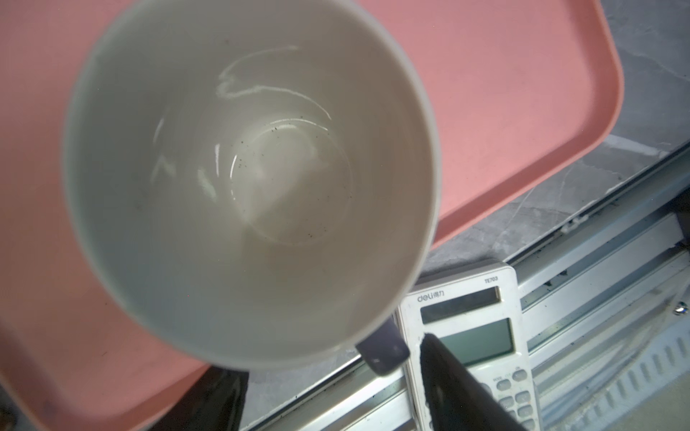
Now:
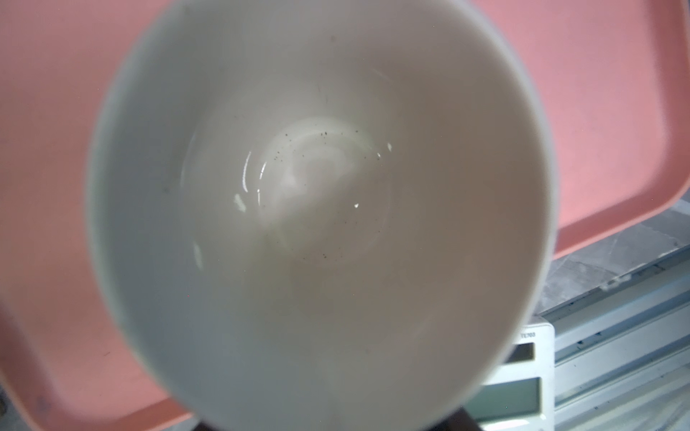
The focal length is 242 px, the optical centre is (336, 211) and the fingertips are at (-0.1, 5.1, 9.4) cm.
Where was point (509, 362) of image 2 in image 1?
[478, 307]
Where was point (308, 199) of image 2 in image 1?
[280, 190]
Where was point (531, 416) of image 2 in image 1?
[508, 355]
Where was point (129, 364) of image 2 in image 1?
[127, 359]
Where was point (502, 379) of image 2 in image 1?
[475, 325]
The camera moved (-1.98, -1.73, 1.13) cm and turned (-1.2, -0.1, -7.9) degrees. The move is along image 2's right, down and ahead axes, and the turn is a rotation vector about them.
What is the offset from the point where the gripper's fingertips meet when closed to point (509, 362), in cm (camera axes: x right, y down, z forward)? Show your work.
Same point in image 1: (478, 307)
Lens distortion: small
Without the rotation = (478, 307) rotated by (1.2, 0.1, 7.9) degrees = (463, 320)
Shift in x = 463 - 509 = -46 px
Pixels from centre = 463 - 336 = 127 px
Depth = (focal length * move right - pixels from centre * move ahead) / shift = (242 * (-1.98) - 127 * 1.13) / (-46) = (-479.16 - 143.51) / (-46) = -622.67 / (-46) = 13.5 cm
Right of the camera ~ 9.7 cm
Down from the camera ~ 7.9 cm
From the fingertips = (right, down, depth) - fingertips = (9.7, 7.9, 13.5) - (-0.1, 5.1, 9.4) = (9.8, 2.8, 4.1) cm
Would closing now pinch that exact spot? no
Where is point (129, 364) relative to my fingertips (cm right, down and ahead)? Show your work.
Same point in image 1: (127, 359)
Lens distortion: small
Without the rotation = (127, 359) rotated by (1.2, 0.1, 7.9) degrees = (112, 322)
Shift in y = 322 - 364 = -42 px
Pixels from centre = 322 - 211 = 111 px
Depth = (focal length * move down - pixels from centre * move ahead) / shift = (242 * (-1.73) - 111 * 1.13) / (-42) = (-418.66 - 125.43) / (-42) = -544.09 / (-42) = 13.0 cm
Right of the camera ~ -11.1 cm
Down from the camera ~ 7.7 cm
From the fingertips = (right, down, depth) - fingertips = (-11.1, 7.7, 13.0) - (-0.1, 5.1, 9.4) = (-11.0, 2.6, 3.6) cm
Would closing now pinch that exact spot? no
